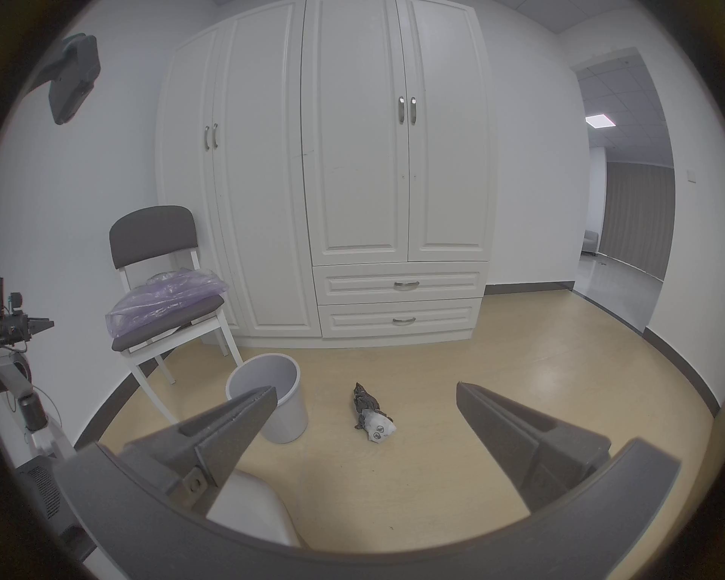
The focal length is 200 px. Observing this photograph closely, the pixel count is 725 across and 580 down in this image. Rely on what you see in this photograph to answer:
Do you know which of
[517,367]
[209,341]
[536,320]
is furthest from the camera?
[536,320]

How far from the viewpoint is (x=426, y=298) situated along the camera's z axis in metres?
0.872

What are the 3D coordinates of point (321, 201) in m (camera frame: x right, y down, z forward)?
(-0.155, -0.339, 0.699)

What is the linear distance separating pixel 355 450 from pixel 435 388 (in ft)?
1.300

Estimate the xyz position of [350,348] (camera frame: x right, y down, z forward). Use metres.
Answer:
(-0.058, 0.299, 0.986)

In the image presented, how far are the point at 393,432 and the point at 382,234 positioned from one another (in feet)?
2.371

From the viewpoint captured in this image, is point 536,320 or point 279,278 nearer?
point 279,278

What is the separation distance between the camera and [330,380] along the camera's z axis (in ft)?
2.615

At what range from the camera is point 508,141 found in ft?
3.293

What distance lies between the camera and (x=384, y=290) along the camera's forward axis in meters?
0.853

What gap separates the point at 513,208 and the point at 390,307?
1276 mm

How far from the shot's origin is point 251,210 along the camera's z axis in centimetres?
69.8

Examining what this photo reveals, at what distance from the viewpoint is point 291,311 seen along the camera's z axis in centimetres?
89.0

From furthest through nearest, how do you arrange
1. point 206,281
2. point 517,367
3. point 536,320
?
1. point 536,320
2. point 517,367
3. point 206,281

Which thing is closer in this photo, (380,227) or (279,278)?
(380,227)

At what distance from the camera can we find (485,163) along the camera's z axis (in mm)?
633

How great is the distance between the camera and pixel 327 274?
817 millimetres

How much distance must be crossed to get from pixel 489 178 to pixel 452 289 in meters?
0.515

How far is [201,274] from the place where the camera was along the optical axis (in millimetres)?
569

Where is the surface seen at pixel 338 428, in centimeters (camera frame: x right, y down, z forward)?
(-8.1, 47.3, 58.9)

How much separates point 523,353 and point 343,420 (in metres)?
0.956

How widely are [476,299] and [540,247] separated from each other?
3.772 feet

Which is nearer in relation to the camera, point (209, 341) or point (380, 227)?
point (380, 227)
